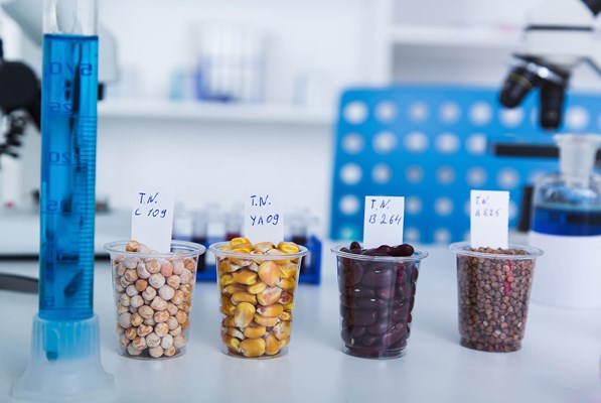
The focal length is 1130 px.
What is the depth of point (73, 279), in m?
0.552
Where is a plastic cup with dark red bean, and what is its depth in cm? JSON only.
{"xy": [377, 297], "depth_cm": 61.4}
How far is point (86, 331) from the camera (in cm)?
55.2
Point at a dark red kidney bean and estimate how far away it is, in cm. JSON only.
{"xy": [372, 303], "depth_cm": 61.6}
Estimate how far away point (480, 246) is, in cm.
67.2
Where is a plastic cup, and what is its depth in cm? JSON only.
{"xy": [153, 297], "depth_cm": 60.3}
